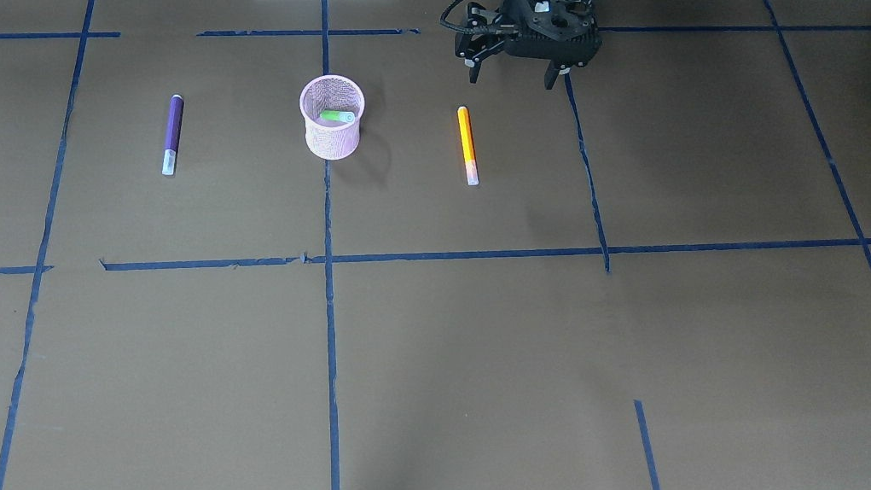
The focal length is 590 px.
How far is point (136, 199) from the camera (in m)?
0.855
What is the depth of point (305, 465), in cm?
72.7
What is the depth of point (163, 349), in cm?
77.9
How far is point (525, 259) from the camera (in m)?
0.848
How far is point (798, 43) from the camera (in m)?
1.030
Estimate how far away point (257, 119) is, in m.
0.920
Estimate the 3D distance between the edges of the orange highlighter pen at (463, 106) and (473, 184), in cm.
13.2
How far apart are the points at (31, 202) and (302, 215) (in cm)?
39.0
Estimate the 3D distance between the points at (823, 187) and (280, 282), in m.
0.852
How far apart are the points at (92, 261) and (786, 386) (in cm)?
95.5
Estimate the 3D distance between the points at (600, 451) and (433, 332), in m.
0.253
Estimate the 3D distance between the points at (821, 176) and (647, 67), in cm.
31.2
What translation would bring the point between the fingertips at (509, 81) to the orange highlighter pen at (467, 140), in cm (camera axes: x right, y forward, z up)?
-1.9, 19.2, -5.6
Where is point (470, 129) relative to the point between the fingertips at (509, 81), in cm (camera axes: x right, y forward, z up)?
-1.4, 20.0, -3.8
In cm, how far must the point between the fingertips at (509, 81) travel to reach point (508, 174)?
21.9
